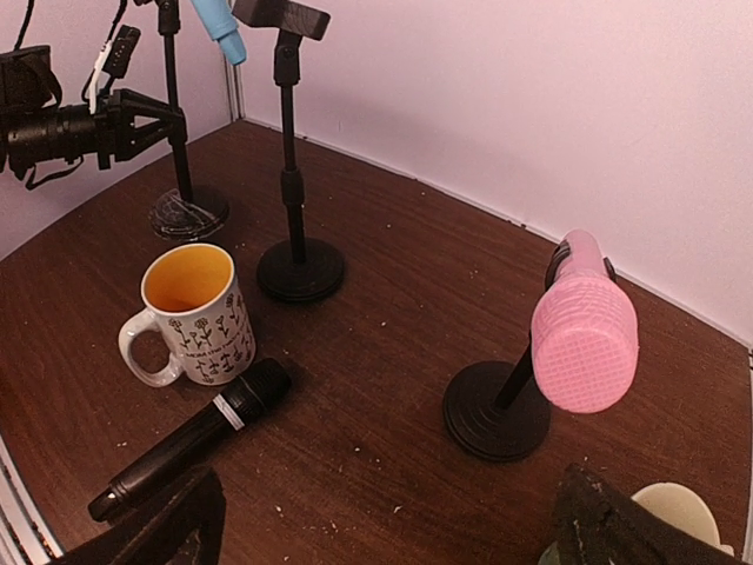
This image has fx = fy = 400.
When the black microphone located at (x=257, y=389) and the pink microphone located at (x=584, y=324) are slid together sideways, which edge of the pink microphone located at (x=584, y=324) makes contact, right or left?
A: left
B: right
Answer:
A
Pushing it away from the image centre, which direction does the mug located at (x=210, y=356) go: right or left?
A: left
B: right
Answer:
A
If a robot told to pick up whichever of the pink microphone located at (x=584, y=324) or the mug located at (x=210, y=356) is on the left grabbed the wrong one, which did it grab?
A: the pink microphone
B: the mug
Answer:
A
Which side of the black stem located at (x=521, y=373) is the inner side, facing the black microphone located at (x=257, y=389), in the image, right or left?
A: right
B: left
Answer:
B
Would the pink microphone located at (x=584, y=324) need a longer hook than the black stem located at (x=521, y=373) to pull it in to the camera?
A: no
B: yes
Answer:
A
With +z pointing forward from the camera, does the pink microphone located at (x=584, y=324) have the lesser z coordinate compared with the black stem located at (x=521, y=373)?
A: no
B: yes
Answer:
B
